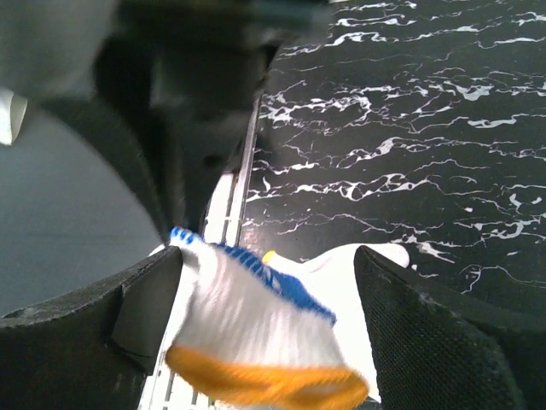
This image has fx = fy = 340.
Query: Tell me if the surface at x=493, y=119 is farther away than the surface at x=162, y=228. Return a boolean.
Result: true
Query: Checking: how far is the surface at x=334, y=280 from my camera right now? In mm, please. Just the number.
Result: 356
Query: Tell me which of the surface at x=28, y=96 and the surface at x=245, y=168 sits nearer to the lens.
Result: surface at x=28, y=96
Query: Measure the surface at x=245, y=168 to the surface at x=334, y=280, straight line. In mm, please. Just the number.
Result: 193
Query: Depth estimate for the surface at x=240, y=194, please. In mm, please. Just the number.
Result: 437
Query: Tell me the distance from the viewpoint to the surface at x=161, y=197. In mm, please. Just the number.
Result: 129
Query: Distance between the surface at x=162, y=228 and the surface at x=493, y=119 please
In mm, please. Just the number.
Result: 431
